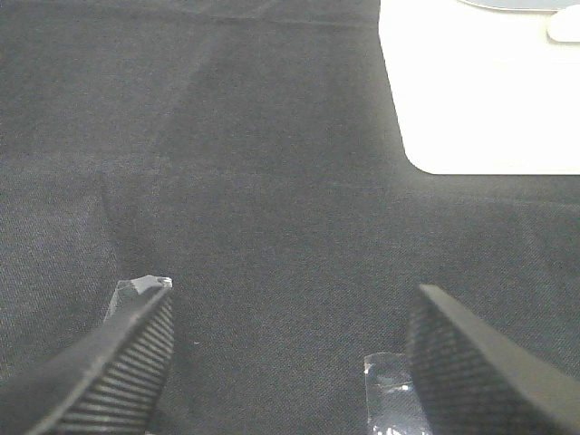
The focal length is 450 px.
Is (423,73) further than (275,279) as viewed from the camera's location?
Yes

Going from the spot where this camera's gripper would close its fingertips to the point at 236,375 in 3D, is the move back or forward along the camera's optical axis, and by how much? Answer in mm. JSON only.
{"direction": "forward", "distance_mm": 219}

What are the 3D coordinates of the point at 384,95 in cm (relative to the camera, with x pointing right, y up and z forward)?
(11.3, 12.7, 54.3)

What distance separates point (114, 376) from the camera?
0.085 m

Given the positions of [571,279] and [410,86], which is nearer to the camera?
[571,279]

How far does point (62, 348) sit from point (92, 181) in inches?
6.74

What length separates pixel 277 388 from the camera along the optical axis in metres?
0.334

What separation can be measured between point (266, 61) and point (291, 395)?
0.413 meters

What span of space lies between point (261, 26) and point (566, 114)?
398 millimetres

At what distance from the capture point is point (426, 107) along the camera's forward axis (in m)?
0.515

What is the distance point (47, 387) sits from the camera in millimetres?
72

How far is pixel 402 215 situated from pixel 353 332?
12.8 centimetres

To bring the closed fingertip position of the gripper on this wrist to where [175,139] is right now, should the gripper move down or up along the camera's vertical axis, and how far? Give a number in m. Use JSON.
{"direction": "up", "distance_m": 0.100}

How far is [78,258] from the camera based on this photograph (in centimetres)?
40.2

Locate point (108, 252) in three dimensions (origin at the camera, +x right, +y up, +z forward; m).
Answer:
(-0.162, -0.045, 0.406)

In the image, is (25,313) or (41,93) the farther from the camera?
(41,93)

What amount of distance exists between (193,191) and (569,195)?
36.9 centimetres

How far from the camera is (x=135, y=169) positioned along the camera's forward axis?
46.8cm

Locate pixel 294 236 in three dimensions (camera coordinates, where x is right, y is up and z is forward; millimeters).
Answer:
(4, -32, 417)

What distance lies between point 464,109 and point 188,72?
1.093 ft

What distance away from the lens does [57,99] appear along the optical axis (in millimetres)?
538

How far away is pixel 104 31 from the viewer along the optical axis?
629mm

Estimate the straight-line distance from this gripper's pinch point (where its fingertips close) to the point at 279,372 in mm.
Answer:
241

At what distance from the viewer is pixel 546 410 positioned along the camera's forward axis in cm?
6.6

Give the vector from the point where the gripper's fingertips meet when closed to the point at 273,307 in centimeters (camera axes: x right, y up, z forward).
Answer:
(-1.4, -5.6, 25.3)
